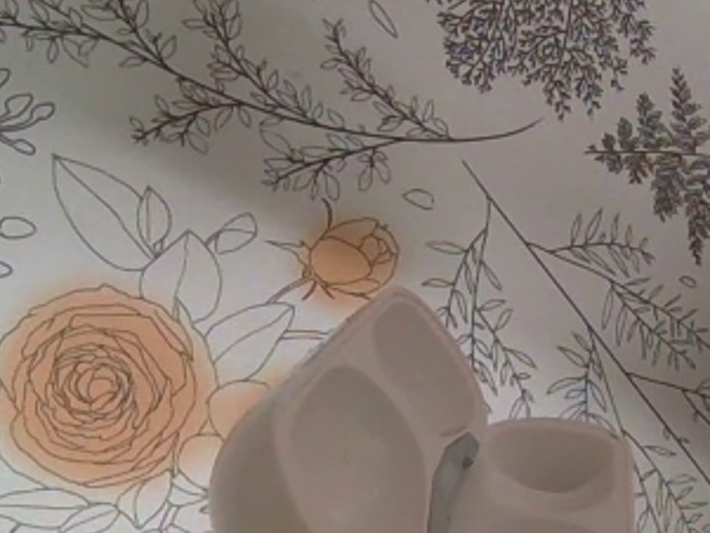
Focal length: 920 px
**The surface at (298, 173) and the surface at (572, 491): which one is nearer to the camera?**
The surface at (572, 491).

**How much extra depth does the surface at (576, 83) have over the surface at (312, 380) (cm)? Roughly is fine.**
13 cm.

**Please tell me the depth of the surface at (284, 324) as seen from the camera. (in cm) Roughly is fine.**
20 cm.

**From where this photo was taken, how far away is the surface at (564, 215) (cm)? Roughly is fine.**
21 cm.

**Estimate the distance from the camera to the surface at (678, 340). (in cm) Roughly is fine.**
22 cm.

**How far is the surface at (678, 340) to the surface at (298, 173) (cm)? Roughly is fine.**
10 cm.

